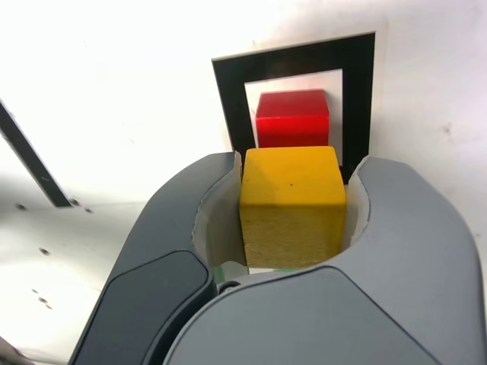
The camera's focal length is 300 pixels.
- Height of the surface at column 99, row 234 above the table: 0.000 meters.
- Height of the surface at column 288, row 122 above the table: 0.040 meters.
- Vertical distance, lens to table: 0.194 meters.
